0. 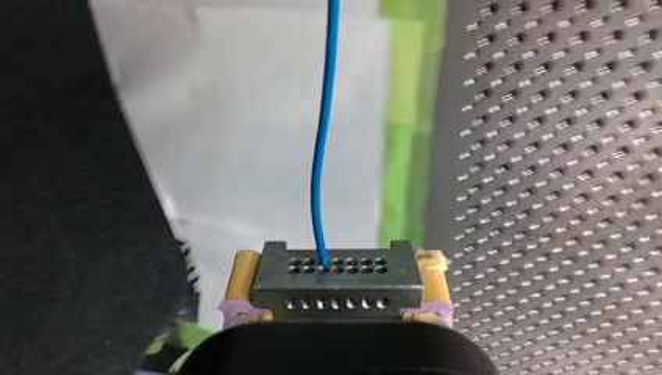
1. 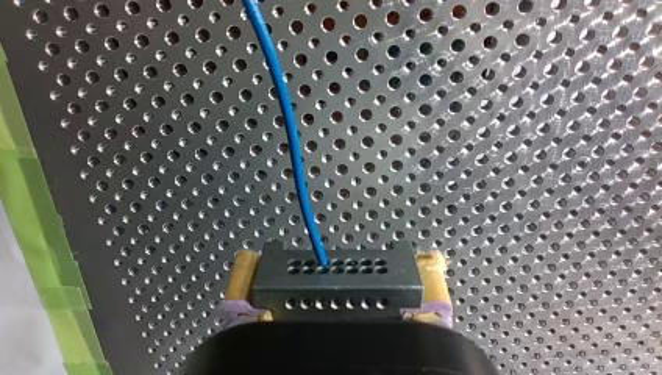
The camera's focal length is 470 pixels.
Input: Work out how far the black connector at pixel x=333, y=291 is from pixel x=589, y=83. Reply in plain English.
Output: roughly 0.277 m
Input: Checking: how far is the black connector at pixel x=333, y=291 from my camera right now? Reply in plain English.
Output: The black connector at pixel x=333, y=291 sits about 0.108 m away.
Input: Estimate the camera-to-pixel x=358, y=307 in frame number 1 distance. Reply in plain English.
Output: The camera is 0.109 m from pixel x=358, y=307 in frame number 1.
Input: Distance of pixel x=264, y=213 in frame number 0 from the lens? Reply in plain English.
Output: 0.510 m.
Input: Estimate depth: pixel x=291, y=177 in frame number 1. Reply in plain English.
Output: About 0.347 m.
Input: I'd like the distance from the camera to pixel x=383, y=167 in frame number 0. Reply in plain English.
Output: Roughly 0.421 m.
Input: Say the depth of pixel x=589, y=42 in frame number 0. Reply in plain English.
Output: Depth: 0.318 m.
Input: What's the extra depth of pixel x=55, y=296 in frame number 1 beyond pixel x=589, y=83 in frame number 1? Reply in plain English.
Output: About 0.101 m further away.
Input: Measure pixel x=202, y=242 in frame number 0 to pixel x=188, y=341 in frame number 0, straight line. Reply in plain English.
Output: I get 0.187 m.
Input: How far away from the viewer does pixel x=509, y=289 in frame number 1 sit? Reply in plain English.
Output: Pixel x=509, y=289 in frame number 1 sits about 0.390 m away.
